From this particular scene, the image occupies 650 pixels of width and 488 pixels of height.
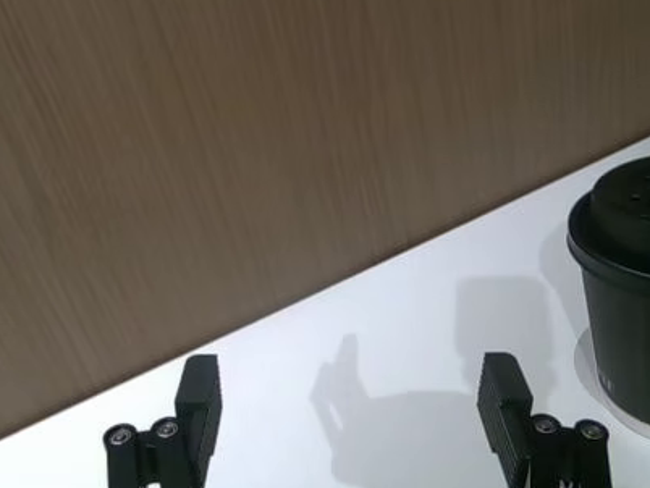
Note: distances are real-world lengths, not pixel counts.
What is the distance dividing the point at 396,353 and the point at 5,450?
0.752ft

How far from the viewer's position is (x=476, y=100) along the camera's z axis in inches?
17.23

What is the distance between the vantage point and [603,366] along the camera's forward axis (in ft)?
0.91

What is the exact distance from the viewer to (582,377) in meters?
0.32

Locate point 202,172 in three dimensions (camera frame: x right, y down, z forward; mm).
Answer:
(-70, -42, 368)

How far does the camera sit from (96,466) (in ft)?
1.10

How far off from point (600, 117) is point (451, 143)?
5.71 inches

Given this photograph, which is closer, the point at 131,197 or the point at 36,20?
the point at 36,20

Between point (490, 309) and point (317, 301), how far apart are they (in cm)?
11.4

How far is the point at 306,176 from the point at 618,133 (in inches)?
11.07

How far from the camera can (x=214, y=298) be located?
1.322 ft

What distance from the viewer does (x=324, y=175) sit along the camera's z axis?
1.329 ft

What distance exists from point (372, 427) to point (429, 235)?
0.610 ft

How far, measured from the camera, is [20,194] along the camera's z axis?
328 millimetres

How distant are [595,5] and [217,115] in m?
0.29

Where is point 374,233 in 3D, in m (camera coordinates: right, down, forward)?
(0.034, -0.007, 0.441)

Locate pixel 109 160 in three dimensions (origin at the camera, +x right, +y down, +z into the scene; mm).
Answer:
(-116, -45, 341)

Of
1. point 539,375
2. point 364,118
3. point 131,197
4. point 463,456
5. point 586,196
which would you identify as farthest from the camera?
point 364,118

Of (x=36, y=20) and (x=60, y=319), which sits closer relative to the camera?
(x=36, y=20)

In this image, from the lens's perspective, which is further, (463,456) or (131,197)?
(131,197)

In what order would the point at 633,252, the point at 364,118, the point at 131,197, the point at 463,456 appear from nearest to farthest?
the point at 633,252, the point at 463,456, the point at 131,197, the point at 364,118

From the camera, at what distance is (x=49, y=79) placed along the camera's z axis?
31.3cm

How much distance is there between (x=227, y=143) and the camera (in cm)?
36.8
